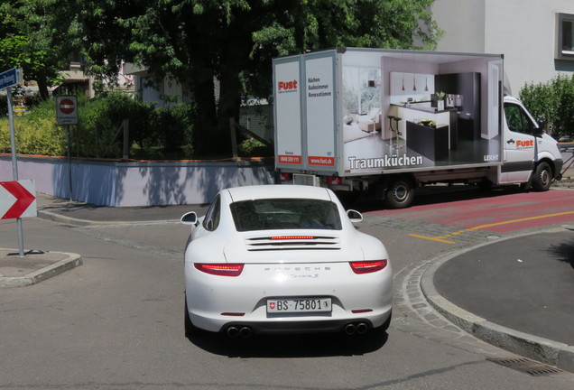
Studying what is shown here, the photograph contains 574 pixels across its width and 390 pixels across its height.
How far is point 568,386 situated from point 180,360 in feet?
10.1

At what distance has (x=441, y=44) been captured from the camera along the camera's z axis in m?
26.9

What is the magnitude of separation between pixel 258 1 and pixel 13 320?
38.1 feet

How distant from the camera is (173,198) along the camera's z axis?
1864 centimetres

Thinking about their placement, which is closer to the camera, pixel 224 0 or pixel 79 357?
pixel 79 357

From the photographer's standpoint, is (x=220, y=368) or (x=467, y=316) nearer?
(x=220, y=368)

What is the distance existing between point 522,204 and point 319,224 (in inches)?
437

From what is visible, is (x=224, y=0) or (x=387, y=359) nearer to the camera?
(x=387, y=359)

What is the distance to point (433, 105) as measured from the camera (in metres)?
15.9

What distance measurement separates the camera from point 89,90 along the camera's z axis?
4803 cm

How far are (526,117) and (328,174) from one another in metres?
6.47

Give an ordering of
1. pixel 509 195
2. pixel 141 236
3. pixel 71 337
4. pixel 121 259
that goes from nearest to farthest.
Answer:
1. pixel 71 337
2. pixel 121 259
3. pixel 141 236
4. pixel 509 195

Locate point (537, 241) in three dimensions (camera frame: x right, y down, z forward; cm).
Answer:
(394, 73, 1091)

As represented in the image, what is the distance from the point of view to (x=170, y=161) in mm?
18641

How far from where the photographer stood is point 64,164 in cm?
2152

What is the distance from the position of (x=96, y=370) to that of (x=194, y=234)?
217 centimetres

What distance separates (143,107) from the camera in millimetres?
21625

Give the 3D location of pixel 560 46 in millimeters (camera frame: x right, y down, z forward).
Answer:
(10760, -5832, 27234)

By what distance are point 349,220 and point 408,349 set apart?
1389 millimetres

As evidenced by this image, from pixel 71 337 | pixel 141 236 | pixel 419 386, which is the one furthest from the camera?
pixel 141 236

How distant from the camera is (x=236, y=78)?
18219mm

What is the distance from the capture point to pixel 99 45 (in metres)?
17.0

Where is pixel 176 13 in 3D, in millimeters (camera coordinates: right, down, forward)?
(-2733, -4474, 17141)
